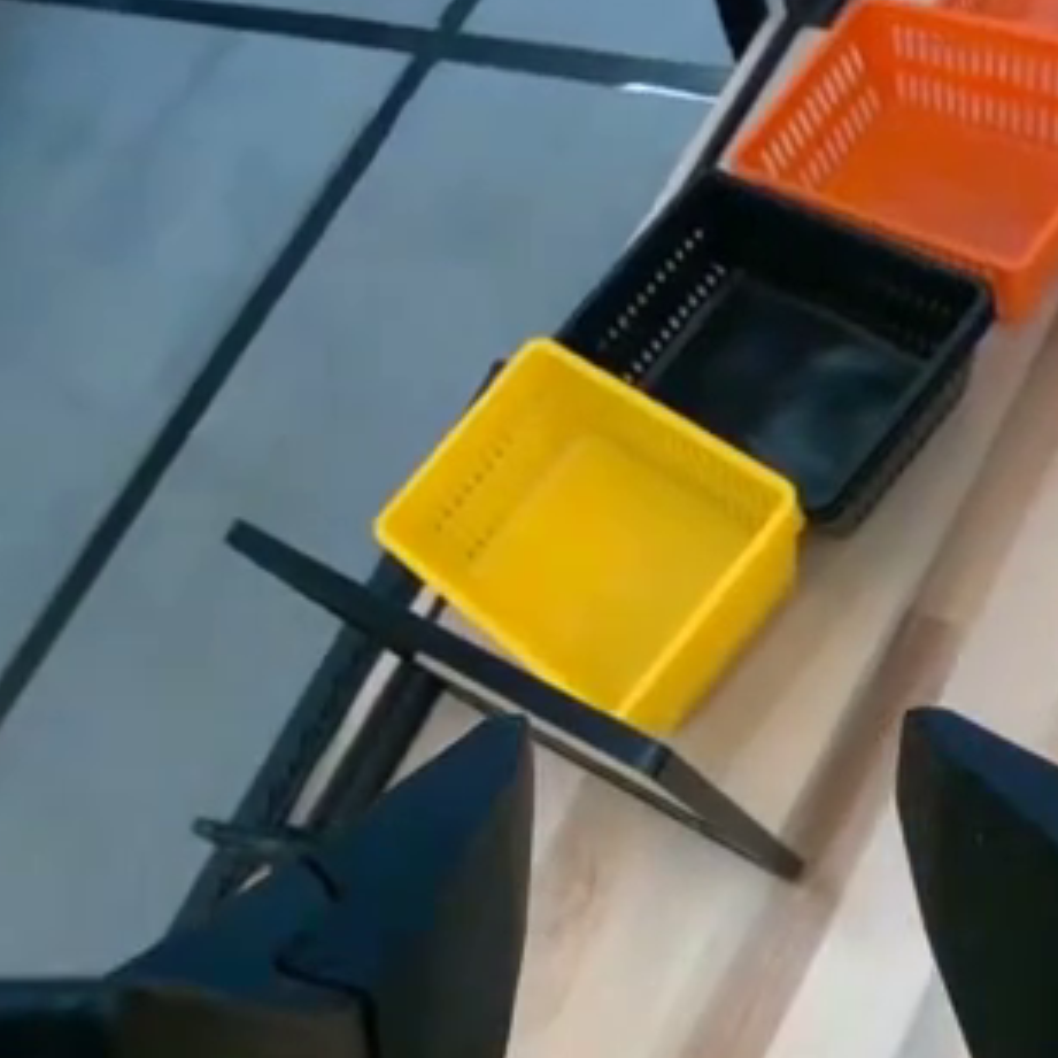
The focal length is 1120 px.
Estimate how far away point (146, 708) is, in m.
1.79
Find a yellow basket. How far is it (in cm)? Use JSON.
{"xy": [587, 522], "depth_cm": 50.8}
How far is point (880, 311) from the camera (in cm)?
48.1
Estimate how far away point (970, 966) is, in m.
0.09
